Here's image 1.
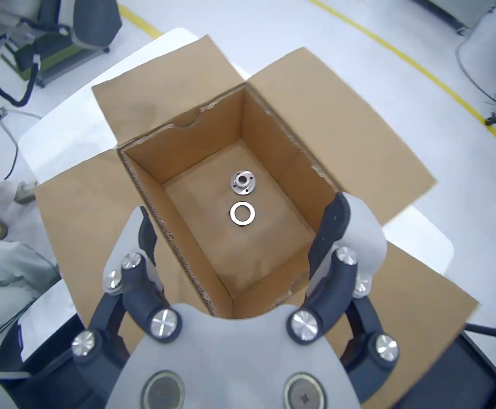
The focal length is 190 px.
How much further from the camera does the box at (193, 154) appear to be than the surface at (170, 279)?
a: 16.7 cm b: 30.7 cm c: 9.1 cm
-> a: 16.7 cm
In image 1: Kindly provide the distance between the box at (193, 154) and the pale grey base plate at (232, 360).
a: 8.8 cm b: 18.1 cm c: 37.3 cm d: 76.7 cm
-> c: 37.3 cm
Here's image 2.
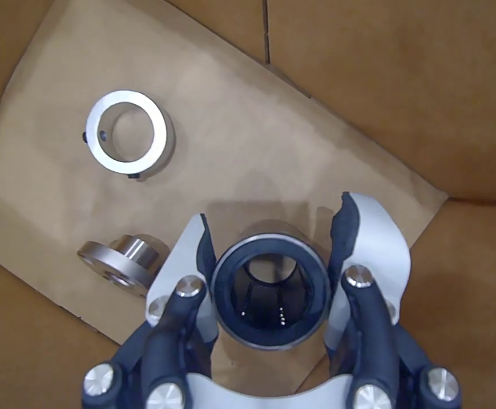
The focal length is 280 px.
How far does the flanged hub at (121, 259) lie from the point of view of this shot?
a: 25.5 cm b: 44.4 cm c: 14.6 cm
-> c: 14.6 cm
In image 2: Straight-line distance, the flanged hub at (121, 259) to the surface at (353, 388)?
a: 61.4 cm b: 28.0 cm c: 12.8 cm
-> c: 12.8 cm
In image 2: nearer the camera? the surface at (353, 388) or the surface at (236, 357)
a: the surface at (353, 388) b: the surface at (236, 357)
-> a: the surface at (353, 388)
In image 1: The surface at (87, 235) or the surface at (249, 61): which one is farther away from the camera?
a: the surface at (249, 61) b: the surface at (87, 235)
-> a: the surface at (249, 61)
